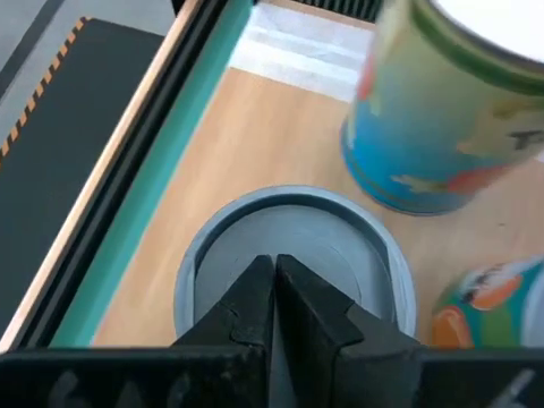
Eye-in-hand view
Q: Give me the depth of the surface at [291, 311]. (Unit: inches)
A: 3.4in
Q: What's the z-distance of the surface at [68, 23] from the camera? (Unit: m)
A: 1.349m
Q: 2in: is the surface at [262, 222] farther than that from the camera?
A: yes
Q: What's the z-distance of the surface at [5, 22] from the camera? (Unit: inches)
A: 53.6in
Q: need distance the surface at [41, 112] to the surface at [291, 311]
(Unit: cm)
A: 145.9cm
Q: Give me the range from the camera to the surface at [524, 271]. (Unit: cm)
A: 11.1cm
